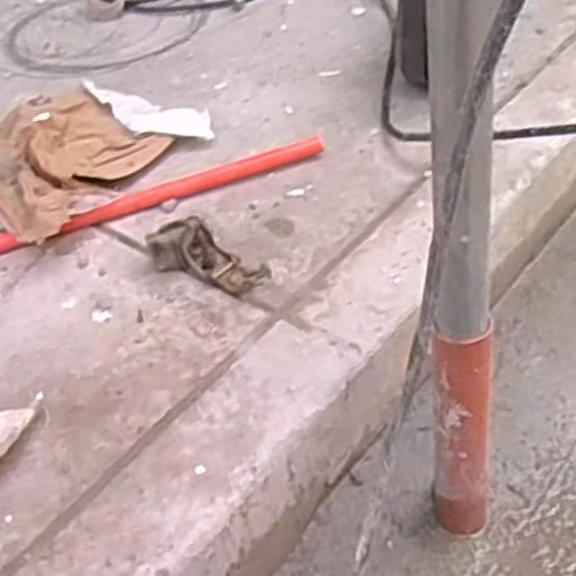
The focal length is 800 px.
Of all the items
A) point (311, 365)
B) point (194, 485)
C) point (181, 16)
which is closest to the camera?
point (194, 485)

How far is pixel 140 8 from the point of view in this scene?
1.615 metres

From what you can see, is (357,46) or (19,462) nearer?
(19,462)

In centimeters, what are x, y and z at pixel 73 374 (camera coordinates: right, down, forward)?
(-24.4, 9.9, 89.9)

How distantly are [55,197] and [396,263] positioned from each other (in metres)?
0.452

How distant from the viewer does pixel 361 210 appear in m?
1.082

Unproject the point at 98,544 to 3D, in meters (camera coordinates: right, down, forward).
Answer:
(-0.176, 0.239, 0.738)

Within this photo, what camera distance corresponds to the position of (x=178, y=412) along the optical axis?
2.786 ft

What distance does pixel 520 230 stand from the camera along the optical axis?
1.154m

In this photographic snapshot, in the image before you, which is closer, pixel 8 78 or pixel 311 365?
pixel 311 365

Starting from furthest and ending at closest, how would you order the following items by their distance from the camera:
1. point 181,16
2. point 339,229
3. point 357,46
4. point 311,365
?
point 181,16, point 357,46, point 339,229, point 311,365

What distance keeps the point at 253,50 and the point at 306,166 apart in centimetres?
38.4

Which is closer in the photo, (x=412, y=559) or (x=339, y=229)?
(x=412, y=559)

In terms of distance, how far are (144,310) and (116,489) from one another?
25.4cm

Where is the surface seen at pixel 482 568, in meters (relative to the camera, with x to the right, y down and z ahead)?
(0.211, 0.306, 0.880)

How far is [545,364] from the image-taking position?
1.090 metres

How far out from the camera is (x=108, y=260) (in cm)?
103.8

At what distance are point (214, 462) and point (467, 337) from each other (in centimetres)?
27.6

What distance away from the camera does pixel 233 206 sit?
111.7 cm

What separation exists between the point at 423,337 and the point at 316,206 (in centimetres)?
65.8

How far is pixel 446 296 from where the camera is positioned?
72.7cm

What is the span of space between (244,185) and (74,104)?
320 mm

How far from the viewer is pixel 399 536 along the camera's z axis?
3.025ft
